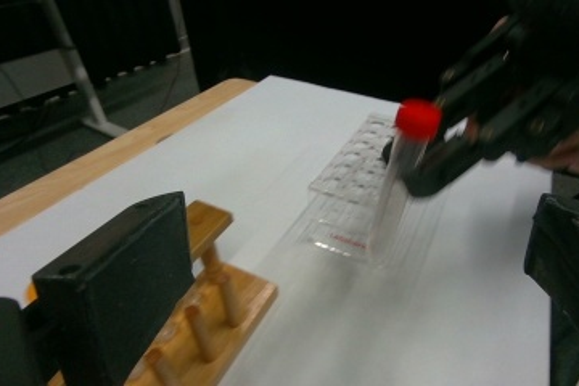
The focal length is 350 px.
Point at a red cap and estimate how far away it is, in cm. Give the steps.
Pixel: (418, 116)
Edge pixels: (398, 113), (438, 126)
Span in the image = sqrt((438 - 398)^2 + (126 - 113)^2) = 42 px
Physical span: about 2.0 cm
Distance = focal length * physical span / span in the image = 350 * 2.0 / 42 = 16.7 cm
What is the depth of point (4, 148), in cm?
156.6
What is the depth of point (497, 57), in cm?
20.4
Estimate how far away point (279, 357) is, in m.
0.262
